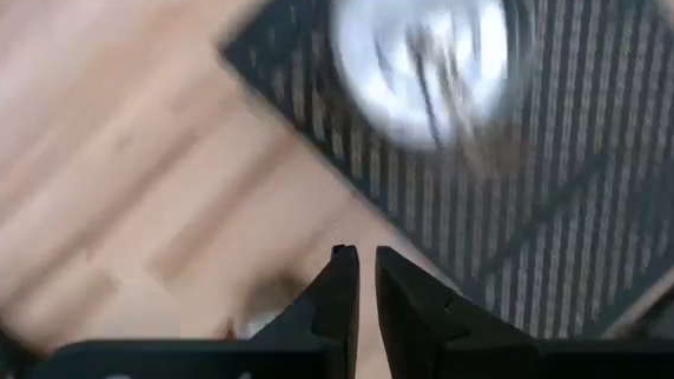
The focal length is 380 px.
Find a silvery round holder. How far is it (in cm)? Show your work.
Pixel: (434, 41)
Edges: (341, 78), (526, 78)
Apparent size = 526 - 341 = 185 px
True size: about 7.2 cm
Depth = focal length * true size / apparent size = 380 * 7.2 / 185 = 14.8 cm
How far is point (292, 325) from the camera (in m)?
0.063
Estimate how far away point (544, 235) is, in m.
0.257
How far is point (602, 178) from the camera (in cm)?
25.4
